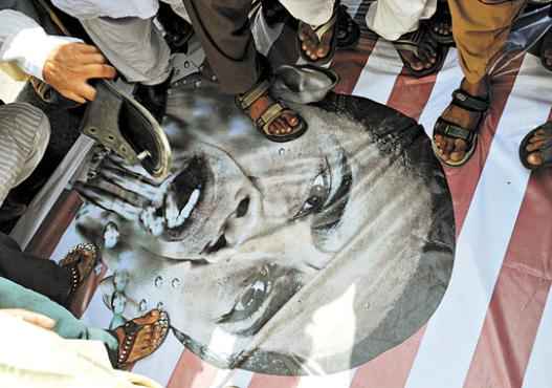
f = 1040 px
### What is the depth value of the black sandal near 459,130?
2.92 m

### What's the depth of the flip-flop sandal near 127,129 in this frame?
2.88 m

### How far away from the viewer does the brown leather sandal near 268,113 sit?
3.12 m

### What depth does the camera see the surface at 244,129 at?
3.18 m

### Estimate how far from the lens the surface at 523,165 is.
2.87 m

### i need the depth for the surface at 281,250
2.98 m

